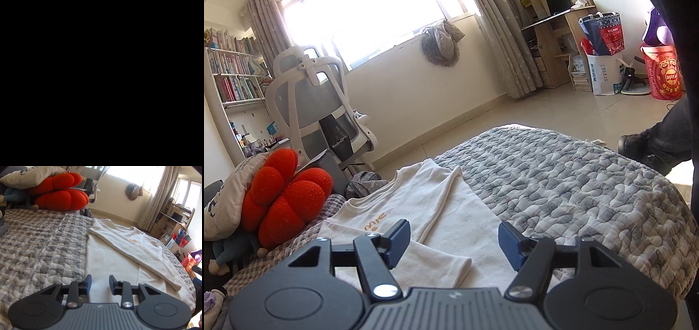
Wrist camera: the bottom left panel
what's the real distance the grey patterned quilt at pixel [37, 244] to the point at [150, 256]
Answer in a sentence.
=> The estimated distance from the point at [150, 256] to the grey patterned quilt at pixel [37, 244] is 339 millimetres.
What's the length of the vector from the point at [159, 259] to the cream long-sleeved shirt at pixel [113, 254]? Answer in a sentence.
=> As the crow flies, the point at [159, 259] to the cream long-sleeved shirt at pixel [113, 254] is 165 millimetres.
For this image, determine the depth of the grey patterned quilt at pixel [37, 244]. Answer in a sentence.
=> The grey patterned quilt at pixel [37, 244] lies at roughly 209 millimetres from the camera.
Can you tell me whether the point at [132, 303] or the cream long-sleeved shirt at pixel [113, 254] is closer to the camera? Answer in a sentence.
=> Comparing the point at [132, 303] with the cream long-sleeved shirt at pixel [113, 254], the nearer to the camera is the point at [132, 303].
